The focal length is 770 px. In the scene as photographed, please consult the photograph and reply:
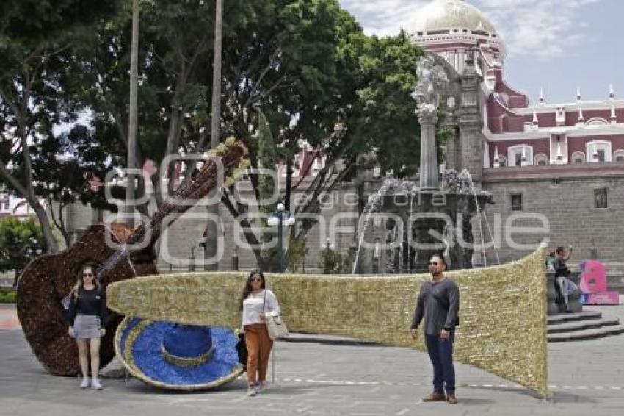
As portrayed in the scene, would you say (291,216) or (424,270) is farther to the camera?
(291,216)

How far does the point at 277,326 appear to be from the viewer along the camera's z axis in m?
7.99

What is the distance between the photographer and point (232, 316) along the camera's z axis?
8.62 m

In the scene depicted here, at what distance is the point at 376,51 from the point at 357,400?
20.9 meters

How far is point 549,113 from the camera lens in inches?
2245

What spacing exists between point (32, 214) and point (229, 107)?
2754 centimetres

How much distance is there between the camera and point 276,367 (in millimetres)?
10609

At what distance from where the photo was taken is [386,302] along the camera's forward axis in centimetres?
844

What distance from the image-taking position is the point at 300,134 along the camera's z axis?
88.6ft

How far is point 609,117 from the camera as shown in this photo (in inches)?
2235

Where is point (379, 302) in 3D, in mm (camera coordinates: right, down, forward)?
(743, 1032, 8461)

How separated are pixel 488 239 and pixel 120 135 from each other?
903 inches

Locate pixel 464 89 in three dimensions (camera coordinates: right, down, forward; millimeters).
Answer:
(8603, -6696, 43688)

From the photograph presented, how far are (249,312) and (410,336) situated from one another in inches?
69.1

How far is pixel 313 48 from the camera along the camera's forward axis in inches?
969

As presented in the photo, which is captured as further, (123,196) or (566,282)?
(123,196)

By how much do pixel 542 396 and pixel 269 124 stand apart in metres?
18.4

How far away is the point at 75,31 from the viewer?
441 inches

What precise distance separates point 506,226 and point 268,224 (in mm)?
20213

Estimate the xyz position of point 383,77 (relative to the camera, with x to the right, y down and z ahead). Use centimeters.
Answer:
(247, -449, 2667)

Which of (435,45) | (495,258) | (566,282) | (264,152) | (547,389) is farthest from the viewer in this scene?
(435,45)

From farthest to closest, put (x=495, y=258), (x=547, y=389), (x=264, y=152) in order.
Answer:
1. (x=495, y=258)
2. (x=264, y=152)
3. (x=547, y=389)

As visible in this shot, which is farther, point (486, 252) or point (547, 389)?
point (486, 252)
